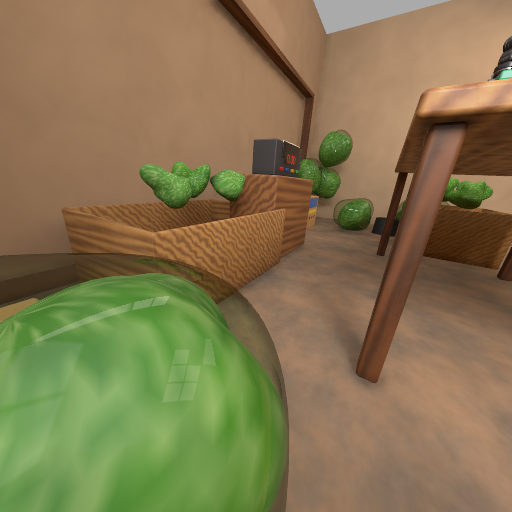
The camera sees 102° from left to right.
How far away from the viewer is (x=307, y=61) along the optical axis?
2692 millimetres

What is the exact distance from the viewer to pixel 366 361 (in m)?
0.601

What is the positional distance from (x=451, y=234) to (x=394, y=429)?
186.6 cm

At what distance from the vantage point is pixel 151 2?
107.7 centimetres

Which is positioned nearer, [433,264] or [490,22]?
[433,264]

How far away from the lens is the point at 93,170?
102.8 cm

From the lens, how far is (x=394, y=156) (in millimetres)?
2970

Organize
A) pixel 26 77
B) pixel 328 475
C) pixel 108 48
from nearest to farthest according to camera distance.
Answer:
pixel 328 475 < pixel 26 77 < pixel 108 48

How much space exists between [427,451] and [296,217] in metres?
1.396

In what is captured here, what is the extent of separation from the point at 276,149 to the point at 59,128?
107.2 centimetres

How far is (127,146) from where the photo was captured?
3.717 feet

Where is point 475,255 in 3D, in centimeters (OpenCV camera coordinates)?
(177.1, -0.4, 167.2)

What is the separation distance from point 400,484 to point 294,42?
11.266 ft

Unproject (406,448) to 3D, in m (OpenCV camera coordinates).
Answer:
(0.336, 0.430, 0.463)

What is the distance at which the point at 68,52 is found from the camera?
2.840ft

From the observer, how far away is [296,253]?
170.6cm

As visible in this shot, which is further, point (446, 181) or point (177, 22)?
point (177, 22)

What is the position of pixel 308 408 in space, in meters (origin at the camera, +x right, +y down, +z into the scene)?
(0.135, 0.392, 0.533)

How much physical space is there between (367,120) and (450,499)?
149.65 inches

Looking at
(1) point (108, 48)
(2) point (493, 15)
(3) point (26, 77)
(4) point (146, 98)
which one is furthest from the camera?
(2) point (493, 15)

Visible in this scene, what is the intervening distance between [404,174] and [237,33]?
5.512ft

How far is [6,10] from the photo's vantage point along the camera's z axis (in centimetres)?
71.8

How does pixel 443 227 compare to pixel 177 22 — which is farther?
pixel 443 227
